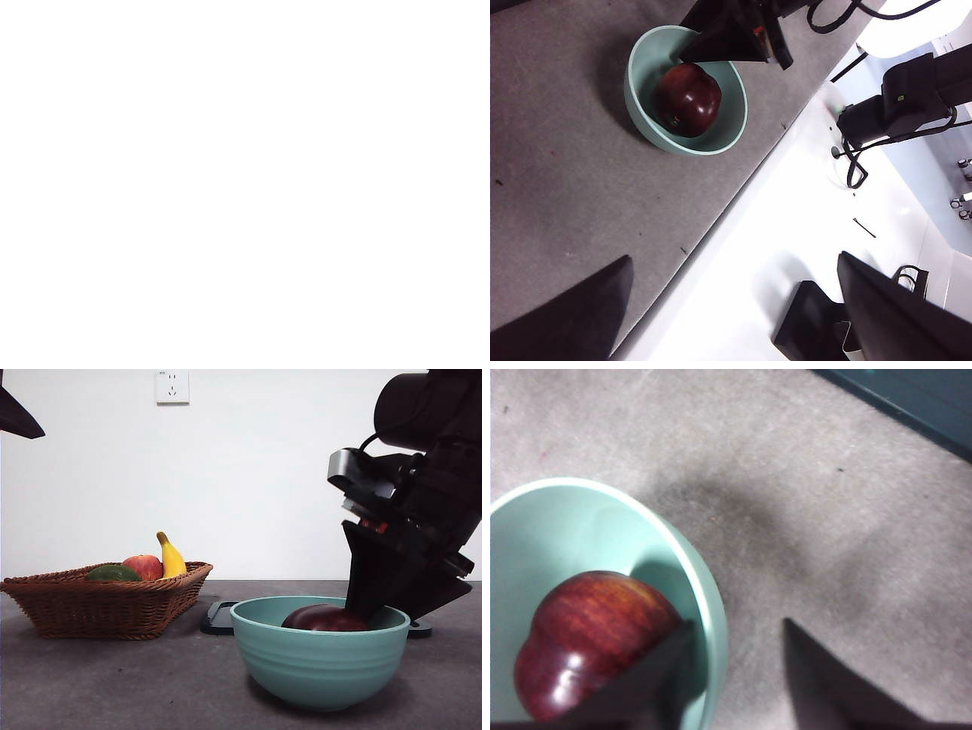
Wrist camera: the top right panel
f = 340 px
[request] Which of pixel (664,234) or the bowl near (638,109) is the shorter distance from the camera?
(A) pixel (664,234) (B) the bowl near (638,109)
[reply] B
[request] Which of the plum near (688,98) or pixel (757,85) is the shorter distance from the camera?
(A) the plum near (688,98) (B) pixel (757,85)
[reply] A
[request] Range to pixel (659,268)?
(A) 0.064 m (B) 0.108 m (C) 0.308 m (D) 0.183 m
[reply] C
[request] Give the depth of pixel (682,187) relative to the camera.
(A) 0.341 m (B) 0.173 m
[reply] A
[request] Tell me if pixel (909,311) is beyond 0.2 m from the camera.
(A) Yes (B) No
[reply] B
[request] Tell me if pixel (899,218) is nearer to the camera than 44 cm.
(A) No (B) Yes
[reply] A
